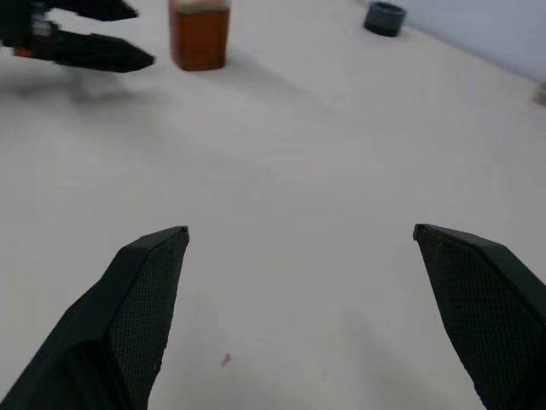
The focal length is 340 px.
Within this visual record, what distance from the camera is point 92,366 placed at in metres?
0.058

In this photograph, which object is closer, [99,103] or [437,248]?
[437,248]

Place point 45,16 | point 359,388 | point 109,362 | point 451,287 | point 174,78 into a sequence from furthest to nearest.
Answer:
1. point 174,78
2. point 45,16
3. point 359,388
4. point 451,287
5. point 109,362

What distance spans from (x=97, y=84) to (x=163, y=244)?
276 millimetres

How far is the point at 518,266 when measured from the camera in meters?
0.069

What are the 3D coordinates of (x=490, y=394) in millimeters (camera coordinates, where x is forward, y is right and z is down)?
(68, 45, 39)

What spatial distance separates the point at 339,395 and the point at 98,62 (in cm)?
30.6

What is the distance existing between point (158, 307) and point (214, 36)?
0.339 metres

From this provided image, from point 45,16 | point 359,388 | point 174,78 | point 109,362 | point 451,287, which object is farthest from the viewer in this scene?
point 174,78

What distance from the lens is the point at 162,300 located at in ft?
0.261

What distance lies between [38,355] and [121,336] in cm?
1.3

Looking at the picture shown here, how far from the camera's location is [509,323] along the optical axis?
6.4 cm

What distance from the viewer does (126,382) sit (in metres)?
0.061

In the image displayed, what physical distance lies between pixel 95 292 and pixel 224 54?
35.3 cm

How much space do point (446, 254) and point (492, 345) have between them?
24mm

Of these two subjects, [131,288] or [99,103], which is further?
[99,103]

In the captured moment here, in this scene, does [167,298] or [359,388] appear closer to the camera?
[167,298]

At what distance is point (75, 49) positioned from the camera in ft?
0.888

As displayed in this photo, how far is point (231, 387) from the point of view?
0.425ft

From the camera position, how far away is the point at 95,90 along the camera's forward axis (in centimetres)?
29.1

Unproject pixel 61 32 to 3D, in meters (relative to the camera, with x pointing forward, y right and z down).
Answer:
(0.263, -0.165, -0.137)

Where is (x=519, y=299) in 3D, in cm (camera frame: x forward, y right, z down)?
(6.1, 4.6, 1.7)

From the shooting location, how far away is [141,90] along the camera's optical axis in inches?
12.01
